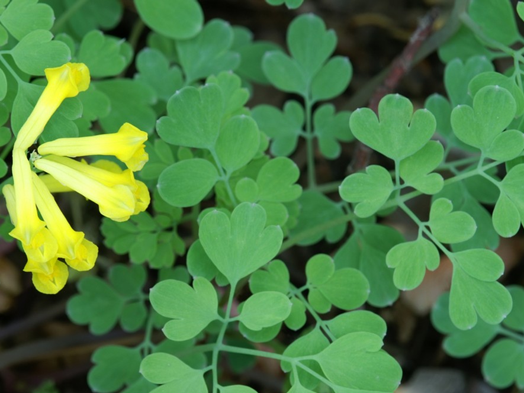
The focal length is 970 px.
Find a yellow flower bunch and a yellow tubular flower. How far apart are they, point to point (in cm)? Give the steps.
Yellow flower bunch: at (68, 177), depth ≈ 15.2 cm
Yellow tubular flower: at (104, 146), depth ≈ 15.2 cm
Gap in the image plane ≈ 0.7 cm
Depth gap = 15.2 - 15.2 = 0.0 cm
Straight-line distance = sqrt(gap in the image plane^2 + depth gap^2) = sqrt(0.7^2 + 0.0^2) = 0.7 cm
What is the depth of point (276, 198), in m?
0.17
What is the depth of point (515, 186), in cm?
16.1
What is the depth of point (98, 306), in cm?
19.9
